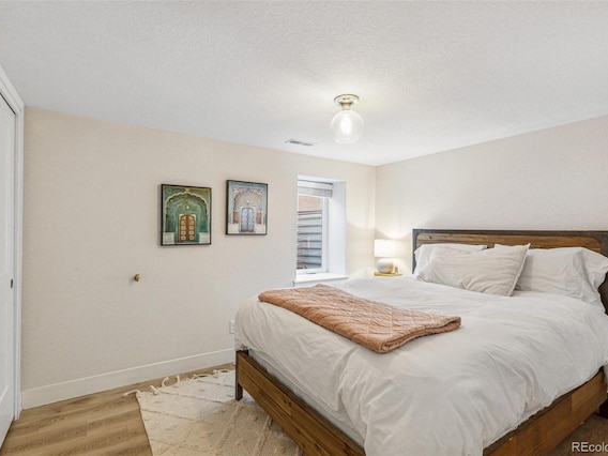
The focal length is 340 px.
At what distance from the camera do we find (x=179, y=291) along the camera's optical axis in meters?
3.08

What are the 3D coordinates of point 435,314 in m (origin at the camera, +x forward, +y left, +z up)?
(2.06, -0.79, -0.52)

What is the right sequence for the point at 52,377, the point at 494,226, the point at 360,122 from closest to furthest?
the point at 360,122, the point at 52,377, the point at 494,226

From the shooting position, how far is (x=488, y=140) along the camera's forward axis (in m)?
3.26

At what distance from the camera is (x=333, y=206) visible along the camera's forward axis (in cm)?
445

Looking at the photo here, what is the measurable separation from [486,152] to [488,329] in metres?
2.18

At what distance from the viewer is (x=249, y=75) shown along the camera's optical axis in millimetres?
1960

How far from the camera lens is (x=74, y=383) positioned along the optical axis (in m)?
2.59

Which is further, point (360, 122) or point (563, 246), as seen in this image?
point (563, 246)

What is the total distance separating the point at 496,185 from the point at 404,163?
1151mm

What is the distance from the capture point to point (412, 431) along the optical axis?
46.7 inches

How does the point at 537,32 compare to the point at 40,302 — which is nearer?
the point at 537,32

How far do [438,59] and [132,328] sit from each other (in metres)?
2.97

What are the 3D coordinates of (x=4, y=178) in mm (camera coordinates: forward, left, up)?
(2079, 1865, 310)

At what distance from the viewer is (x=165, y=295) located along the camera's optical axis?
3.01m

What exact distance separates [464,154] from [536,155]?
2.24 ft

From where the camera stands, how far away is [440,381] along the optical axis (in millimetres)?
1282

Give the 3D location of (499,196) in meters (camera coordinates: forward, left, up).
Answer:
(3.19, -1.82, 0.30)

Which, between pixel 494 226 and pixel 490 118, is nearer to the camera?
pixel 490 118

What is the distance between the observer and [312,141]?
3357mm

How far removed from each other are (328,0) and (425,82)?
3.11 ft

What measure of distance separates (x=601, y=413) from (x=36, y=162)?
4.47 m

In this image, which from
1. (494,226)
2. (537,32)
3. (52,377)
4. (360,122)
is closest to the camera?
(537,32)
